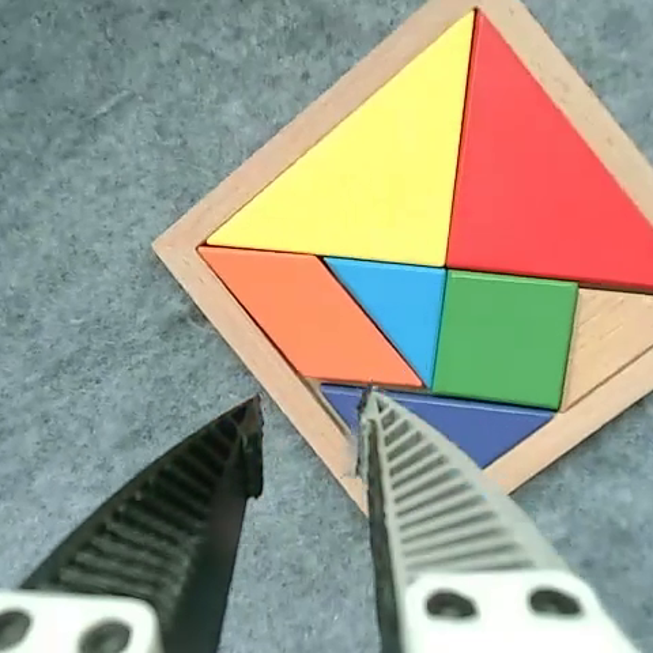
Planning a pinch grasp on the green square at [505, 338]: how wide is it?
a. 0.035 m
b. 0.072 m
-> a
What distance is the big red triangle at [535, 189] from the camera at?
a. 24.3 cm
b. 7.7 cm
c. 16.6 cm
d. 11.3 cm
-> c
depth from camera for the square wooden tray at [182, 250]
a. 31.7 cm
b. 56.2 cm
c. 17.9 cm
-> c
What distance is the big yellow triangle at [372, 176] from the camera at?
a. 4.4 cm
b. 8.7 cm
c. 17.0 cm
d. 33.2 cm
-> c
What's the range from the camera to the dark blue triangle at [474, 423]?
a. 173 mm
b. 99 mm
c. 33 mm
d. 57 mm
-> a
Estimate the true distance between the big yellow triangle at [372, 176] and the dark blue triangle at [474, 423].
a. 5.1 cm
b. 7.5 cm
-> b
